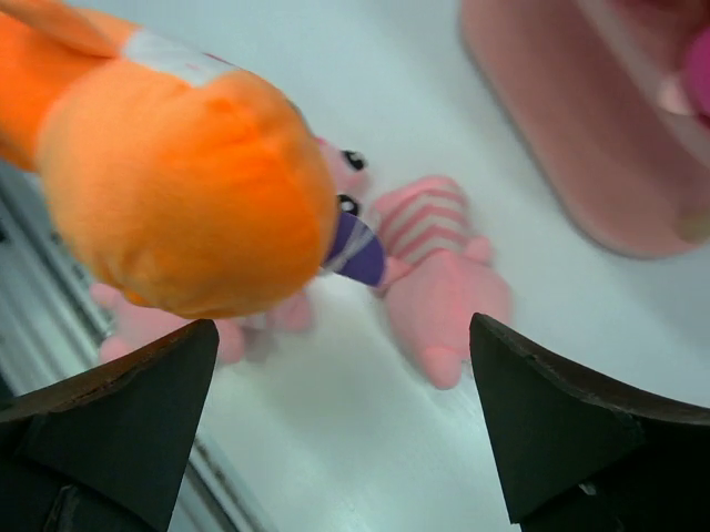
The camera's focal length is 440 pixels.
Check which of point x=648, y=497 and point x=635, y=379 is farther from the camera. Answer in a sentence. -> Depth comparison of point x=648, y=497 and point x=635, y=379: the farther is point x=635, y=379.
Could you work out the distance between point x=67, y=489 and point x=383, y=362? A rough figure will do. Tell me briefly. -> From point x=67, y=489 to point x=383, y=362 it is 377 mm.
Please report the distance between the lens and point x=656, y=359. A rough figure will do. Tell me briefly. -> The camera depth at point x=656, y=359 is 427 mm.
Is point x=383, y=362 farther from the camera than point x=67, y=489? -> yes
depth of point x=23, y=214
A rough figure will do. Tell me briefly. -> Point x=23, y=214 lies at roughly 492 mm from the camera.
